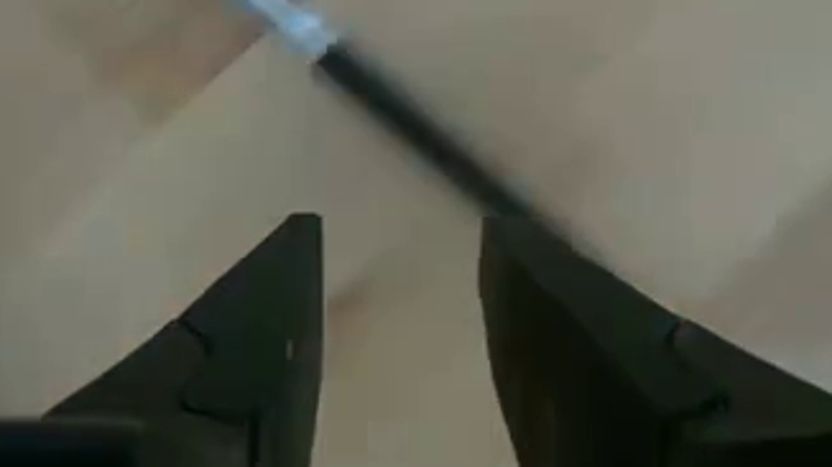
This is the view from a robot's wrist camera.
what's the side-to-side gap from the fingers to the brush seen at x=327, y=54 The side-to-side move that centers the gripper on the brush seen at x=327, y=54 is 0.4 inches to the left.
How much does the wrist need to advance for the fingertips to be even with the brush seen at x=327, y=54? The brush seen at x=327, y=54 lies ahead of the gripper tips, along the gripper axis, by 1.7 inches.
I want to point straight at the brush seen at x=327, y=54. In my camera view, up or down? Judging by the wrist camera, the tool tip reaches alignment with the brush seen at x=327, y=54 by moving up.
